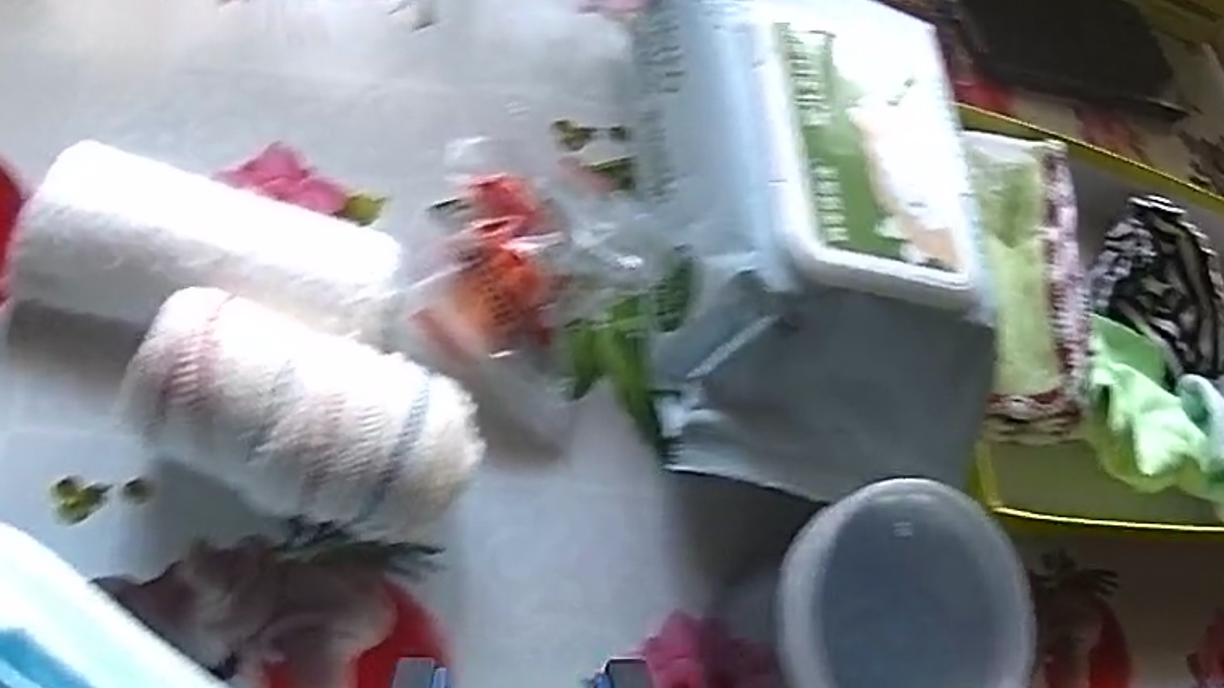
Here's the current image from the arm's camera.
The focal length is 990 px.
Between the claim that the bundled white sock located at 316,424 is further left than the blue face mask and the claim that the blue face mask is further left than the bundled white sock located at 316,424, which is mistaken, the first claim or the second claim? The first claim
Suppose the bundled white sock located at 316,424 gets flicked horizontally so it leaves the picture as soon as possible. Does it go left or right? Left
